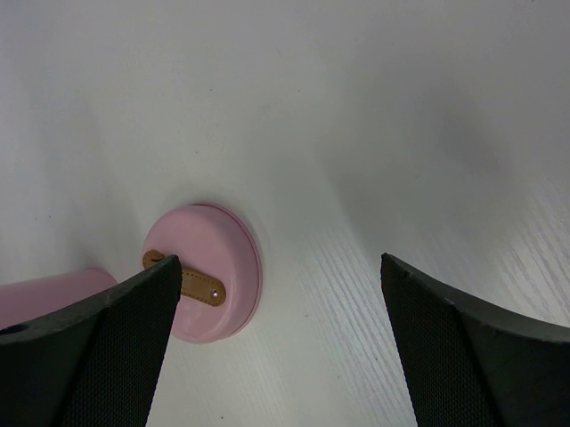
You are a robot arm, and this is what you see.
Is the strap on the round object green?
No, the strap on the round object is brown.
What's the camera's distance to the brown strap handle at (x=200, y=287)? No need to be exact.
0.24 meters from the camera.
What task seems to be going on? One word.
Grasping
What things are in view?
Pink round lid with brown strap, another pink object, dark gripper fingers, pale surface
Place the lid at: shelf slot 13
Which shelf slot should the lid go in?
The lid should go in shelf slot 13.
